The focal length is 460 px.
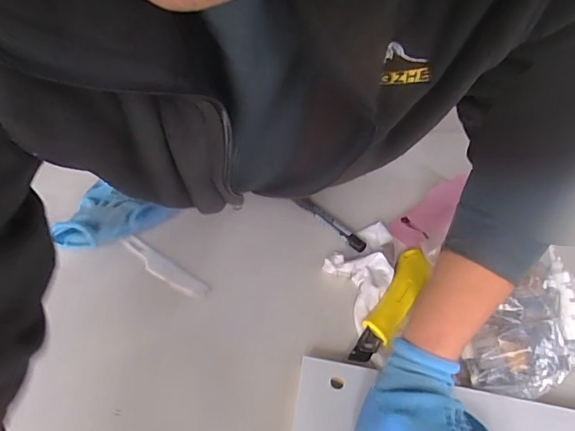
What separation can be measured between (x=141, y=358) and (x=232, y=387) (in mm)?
86

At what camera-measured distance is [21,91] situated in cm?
16.9

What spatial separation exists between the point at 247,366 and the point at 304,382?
5.8cm

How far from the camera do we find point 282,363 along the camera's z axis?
424mm

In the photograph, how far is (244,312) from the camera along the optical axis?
46.2 cm

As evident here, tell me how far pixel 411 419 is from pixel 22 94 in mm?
305

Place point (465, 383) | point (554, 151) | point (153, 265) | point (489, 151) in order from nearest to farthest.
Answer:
point (554, 151)
point (489, 151)
point (465, 383)
point (153, 265)

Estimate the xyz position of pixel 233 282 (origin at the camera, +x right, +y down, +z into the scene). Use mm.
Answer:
(-58, 71, 487)

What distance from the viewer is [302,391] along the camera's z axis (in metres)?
0.386

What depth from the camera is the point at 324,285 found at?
49.6 cm

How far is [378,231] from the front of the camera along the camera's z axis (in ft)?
1.742

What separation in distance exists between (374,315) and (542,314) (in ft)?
0.488

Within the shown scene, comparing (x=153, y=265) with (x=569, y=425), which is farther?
(x=153, y=265)

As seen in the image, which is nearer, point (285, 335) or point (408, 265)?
point (285, 335)

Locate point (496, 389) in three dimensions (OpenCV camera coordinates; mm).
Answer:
(185, 154, 402)

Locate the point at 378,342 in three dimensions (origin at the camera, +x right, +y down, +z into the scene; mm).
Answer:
(85, 120, 428)

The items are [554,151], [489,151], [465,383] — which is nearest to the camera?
[554,151]

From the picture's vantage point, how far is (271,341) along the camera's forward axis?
44.1cm

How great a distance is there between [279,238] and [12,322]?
346mm

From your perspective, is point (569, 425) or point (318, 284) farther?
point (318, 284)

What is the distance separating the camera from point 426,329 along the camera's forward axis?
36.0 centimetres

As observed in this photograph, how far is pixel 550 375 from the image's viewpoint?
0.396 meters

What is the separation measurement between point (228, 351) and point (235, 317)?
3.9cm
